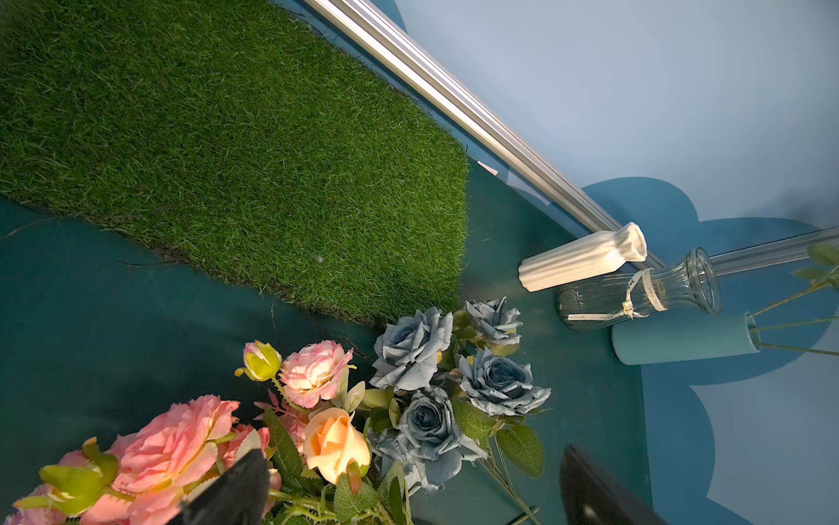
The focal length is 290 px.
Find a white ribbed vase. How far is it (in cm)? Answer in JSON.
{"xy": [592, 256], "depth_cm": 42.2}
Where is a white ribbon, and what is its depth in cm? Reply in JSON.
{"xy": [642, 276], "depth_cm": 46.5}
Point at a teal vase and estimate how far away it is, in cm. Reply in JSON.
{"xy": [680, 334], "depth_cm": 56.0}
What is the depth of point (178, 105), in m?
0.278
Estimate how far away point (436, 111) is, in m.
0.441
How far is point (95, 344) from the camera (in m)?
0.227
